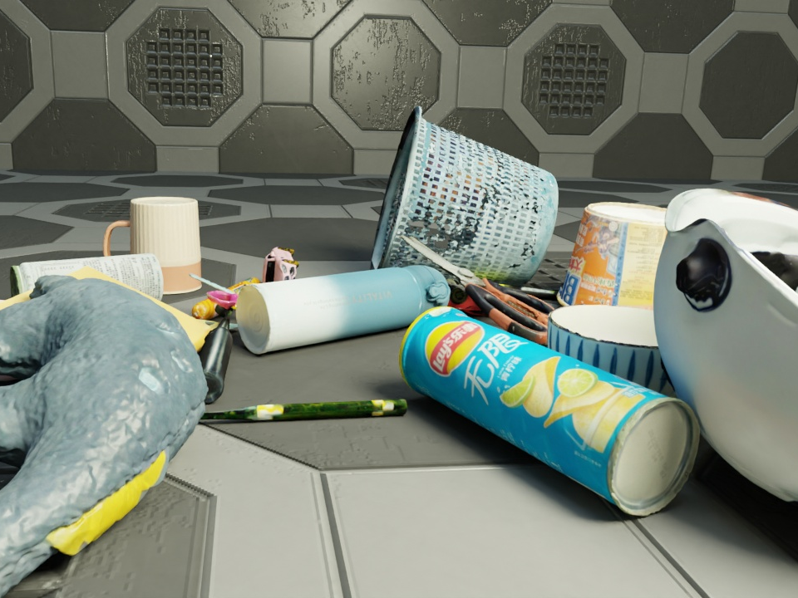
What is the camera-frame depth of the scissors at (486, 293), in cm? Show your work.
Edge pixels: (402, 238), (553, 311)
Physical size across the line of sight ~ 17.6 cm
Apparent size = sqrt((553 - 402)**2 + (311 - 238)**2) = 168 px
Focal length ~ 760 px
Distance = focal length * physical size / apparent size = 760 * 17.6 / 168 = 79.6 cm
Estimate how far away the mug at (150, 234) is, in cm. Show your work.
Edge pixels: (102, 247), (201, 247)
Physical size across the line of sight ~ 11.8 cm
Apparent size = 201 - 102 = 99 px
Distance = focal length * physical size / apparent size = 760 * 11.8 / 99 = 90.6 cm
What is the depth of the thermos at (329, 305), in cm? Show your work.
Edge pixels: (236, 320), (450, 292)
Physical size across the line of sight ~ 21.0 cm
Apparent size = sqrt((450 - 236)**2 + (320 - 292)**2) = 216 px
Distance = focal length * physical size / apparent size = 760 * 21.0 / 216 = 73.9 cm
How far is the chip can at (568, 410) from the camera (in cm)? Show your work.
Edge pixels: (405, 332), (690, 475)
Physical size across the line of sight ~ 21.0 cm
Apparent size = sqrt((690 - 405)**2 + (475 - 332)**2) = 319 px
Distance = focal length * physical size / apparent size = 760 * 21.0 / 319 = 50.0 cm
